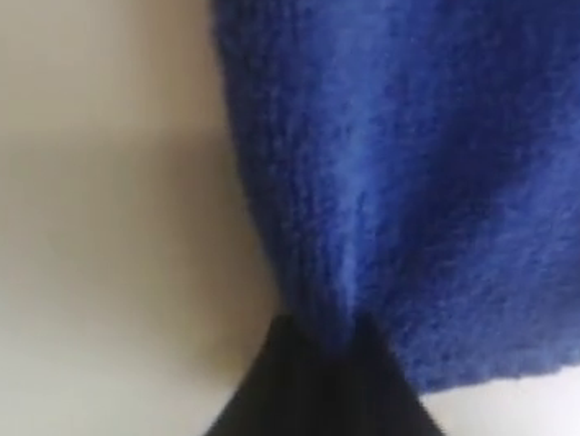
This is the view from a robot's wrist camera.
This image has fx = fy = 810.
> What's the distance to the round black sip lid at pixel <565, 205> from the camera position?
I don't see any round black sip lid in this image.
